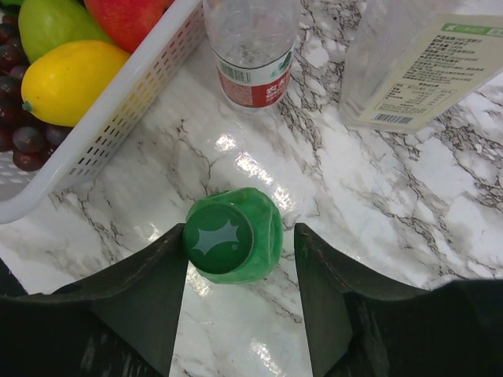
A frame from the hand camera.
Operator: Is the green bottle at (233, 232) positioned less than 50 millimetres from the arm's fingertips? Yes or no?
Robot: Yes.
